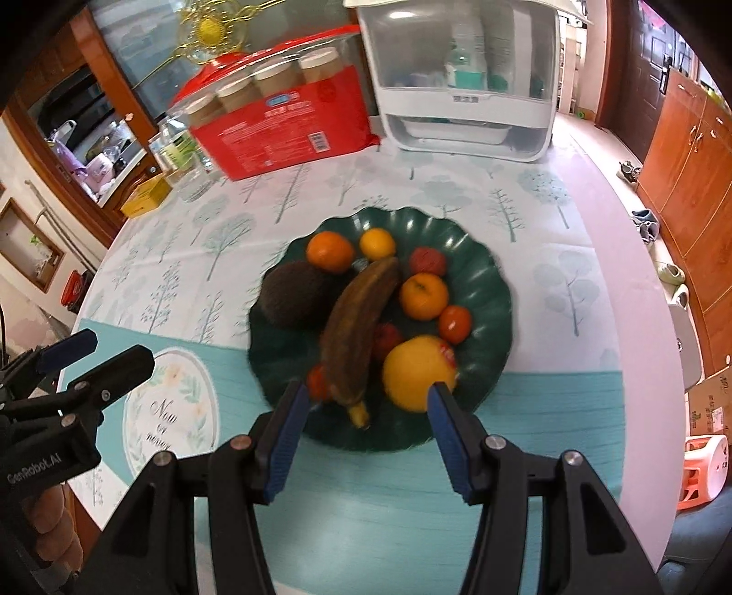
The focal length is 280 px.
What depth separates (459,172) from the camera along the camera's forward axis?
33.4cm

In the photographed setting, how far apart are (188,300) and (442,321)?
0.33 meters

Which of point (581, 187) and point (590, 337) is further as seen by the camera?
point (581, 187)

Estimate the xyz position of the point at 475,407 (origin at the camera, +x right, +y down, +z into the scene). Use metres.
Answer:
(0.077, 0.065, 0.180)

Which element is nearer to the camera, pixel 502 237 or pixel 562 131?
pixel 502 237

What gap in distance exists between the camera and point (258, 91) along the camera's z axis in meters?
0.29

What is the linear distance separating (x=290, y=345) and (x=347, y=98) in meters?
0.35

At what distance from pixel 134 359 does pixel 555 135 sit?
641 millimetres

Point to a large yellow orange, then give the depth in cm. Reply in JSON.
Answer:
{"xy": [413, 370], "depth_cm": 17.9}

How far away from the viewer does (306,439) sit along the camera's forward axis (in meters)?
0.22

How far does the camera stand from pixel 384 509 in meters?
0.18

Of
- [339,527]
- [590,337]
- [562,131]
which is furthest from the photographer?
[562,131]

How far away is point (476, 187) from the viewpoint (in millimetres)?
315

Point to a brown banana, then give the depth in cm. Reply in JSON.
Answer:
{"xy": [358, 319], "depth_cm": 19.6}

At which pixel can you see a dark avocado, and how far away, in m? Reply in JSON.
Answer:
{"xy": [290, 294], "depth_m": 0.223}

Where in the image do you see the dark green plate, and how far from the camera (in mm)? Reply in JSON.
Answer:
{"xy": [494, 294], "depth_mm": 221}

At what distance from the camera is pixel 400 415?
202mm

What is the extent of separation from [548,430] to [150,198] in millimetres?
841

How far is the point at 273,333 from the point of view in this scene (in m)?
0.26

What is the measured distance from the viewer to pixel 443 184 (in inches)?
12.87

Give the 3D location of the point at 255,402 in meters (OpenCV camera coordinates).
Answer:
(-0.108, 0.085, 0.245)
